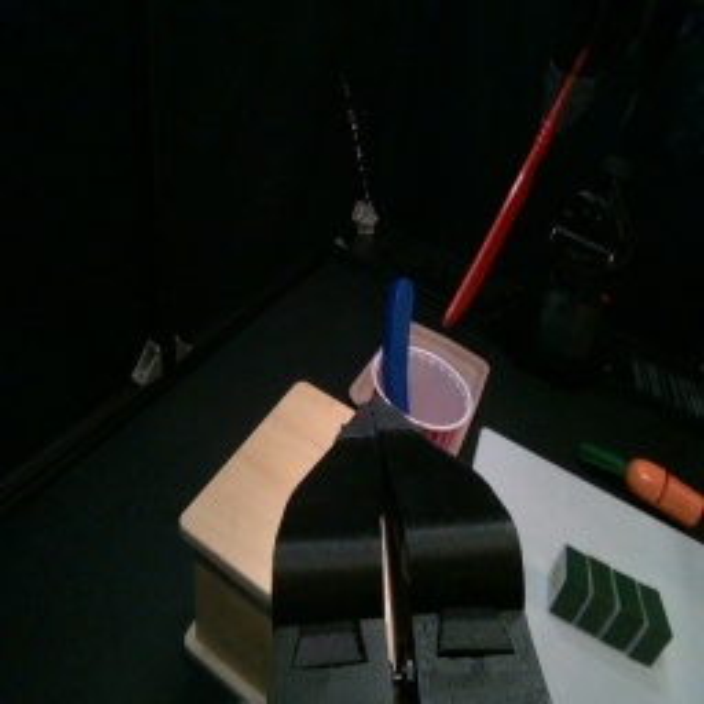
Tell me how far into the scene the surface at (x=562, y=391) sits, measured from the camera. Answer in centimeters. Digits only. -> 62.6
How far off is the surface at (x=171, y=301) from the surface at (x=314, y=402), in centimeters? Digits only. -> 25.3
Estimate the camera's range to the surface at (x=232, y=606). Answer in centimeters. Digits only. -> 26.4
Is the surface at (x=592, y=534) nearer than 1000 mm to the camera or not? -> yep
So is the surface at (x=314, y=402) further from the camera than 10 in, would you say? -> yep
